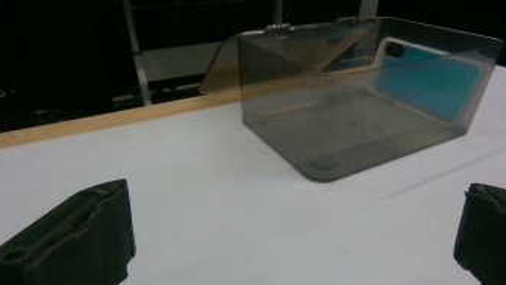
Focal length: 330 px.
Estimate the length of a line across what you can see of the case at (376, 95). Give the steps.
True span: about 25.8 cm
Edges: (243, 108), (486, 85)
Apparent span = sqrt((486 - 243)^2 + (108 - 85)^2) = 244 px
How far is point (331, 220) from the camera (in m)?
0.258
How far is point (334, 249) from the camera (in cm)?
23.3
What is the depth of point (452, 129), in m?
0.353
